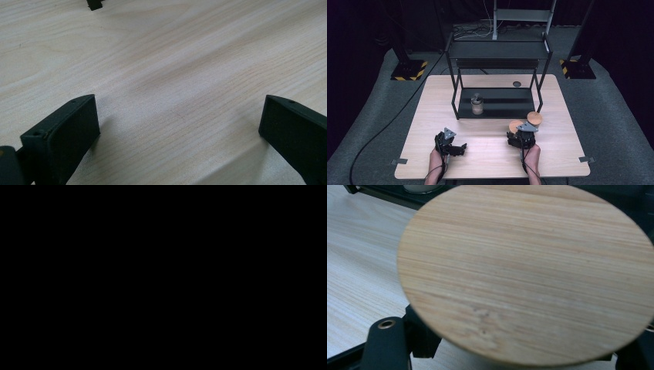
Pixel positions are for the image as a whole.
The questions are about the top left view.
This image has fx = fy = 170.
Q1. Estimate depth: the spot at pixel (192,49).
[A] 4.9in
[B] 3.4in
A1. A

Q2. Report the point-to-point distance between the spot at pixel (192,49) and the table located at (185,65).
A2. 0.6in.

Q3. From the viewpoint of this shot, is the table located at (185,65) under 3in away?
[A] No
[B] Yes
A3. A

Q4. What distance separates the spot at pixel (38,119) from the camera?
[A] 20.5in
[B] 11.9in
[C] 6.9in
[D] 4.0in
A4. D

Q5. So how far away from us is the spot at pixel (269,77) in this picture?
[A] 8.4in
[B] 16.0in
[C] 4.5in
[D] 30.4in
A5. C

Q6. Estimate the real-world distance between the spot at pixel (38,119) and the spot at pixel (1,51).
[A] 0.6in
[B] 1.3in
[C] 2.7in
A6. C

Q7. From this vantage point, how far off is the spot at pixel (167,35)?
[A] 2.8in
[B] 5.1in
[C] 1.6in
A7. B

